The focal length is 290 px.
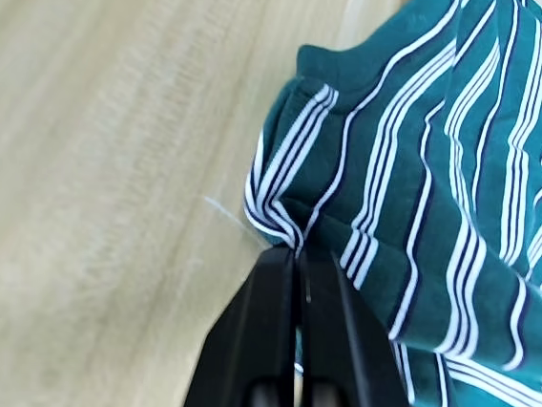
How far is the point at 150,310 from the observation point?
90mm

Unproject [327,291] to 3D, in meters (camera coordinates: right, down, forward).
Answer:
(0.013, 0.020, 0.065)

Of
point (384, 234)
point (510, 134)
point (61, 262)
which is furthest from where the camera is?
point (510, 134)

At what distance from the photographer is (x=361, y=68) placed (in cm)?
13.5

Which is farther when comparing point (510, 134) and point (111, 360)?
point (510, 134)

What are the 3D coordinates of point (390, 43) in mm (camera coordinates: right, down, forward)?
(59, -78, 150)

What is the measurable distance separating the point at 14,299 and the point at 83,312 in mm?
16

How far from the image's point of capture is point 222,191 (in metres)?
0.106

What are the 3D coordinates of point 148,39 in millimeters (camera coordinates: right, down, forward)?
(-42, -55, 103)

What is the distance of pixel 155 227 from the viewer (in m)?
0.094

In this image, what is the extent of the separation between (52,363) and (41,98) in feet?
0.241

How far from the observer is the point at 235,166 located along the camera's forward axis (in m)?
0.109

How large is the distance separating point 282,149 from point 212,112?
0.096ft

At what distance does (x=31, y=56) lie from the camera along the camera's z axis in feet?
0.273

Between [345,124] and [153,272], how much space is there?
0.309 feet

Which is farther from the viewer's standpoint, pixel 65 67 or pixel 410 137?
pixel 410 137

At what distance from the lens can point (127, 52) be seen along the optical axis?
0.099m

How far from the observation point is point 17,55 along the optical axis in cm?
8.1

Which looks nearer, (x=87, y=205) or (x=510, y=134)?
(x=87, y=205)

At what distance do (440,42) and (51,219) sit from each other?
8.13 inches

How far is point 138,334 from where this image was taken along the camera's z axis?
0.087 metres

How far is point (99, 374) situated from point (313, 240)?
0.256 ft

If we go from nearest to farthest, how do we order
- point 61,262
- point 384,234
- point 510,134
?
point 61,262 < point 384,234 < point 510,134
